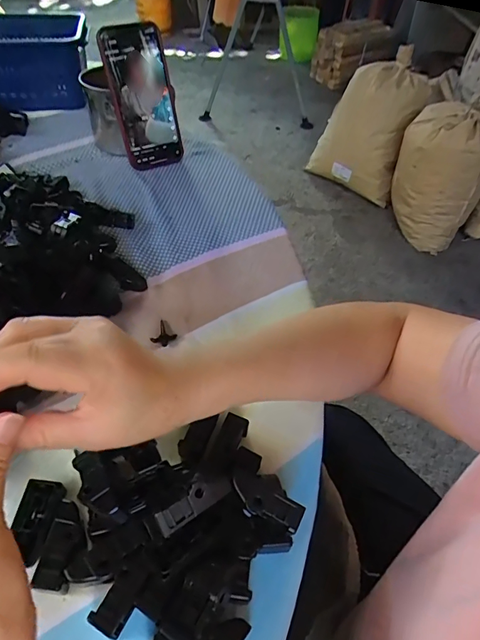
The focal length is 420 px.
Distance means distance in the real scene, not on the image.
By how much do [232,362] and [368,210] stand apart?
1845 millimetres

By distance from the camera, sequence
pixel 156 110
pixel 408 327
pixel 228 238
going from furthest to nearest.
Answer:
pixel 156 110
pixel 228 238
pixel 408 327

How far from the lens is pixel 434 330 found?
32.3 centimetres

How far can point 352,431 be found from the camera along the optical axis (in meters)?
0.61

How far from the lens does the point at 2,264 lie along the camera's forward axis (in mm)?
341

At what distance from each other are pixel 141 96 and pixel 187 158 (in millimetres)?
98

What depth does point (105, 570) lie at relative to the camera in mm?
243

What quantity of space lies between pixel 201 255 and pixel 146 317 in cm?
10.6

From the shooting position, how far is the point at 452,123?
4.932 feet

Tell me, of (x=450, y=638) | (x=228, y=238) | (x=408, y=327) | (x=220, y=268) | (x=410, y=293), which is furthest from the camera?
(x=410, y=293)

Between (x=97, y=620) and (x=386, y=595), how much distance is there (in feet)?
0.67

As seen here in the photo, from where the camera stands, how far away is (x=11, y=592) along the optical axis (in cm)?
16.8

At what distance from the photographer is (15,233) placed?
1.191ft

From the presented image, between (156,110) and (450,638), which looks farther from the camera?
(156,110)

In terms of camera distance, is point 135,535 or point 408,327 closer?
point 135,535

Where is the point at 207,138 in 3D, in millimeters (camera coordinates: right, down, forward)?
(-213, -1178, 2708)

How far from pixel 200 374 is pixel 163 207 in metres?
0.31

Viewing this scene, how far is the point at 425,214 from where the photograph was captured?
1.68 metres

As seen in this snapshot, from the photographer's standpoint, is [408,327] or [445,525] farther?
[408,327]

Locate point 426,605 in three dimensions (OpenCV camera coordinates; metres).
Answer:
(0.111, 0.170, 0.249)

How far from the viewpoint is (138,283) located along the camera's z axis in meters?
0.41

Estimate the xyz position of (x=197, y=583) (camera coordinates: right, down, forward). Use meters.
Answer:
(-0.023, 0.145, 0.230)

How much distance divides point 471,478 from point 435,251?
170.2 centimetres
